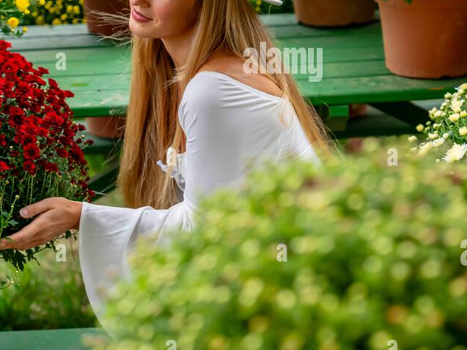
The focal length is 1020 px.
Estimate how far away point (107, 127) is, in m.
3.855
